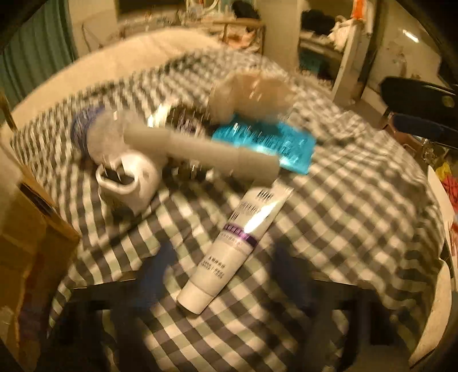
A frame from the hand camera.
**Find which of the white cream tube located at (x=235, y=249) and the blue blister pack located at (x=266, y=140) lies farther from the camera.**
The blue blister pack is further.

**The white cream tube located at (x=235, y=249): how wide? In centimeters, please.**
It measures about 2.4 cm.

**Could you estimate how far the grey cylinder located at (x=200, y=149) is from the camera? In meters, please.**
It's 0.122 m away.

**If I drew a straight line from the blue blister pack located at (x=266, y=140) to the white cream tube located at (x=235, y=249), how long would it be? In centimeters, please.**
Somewhere around 10.5 cm.

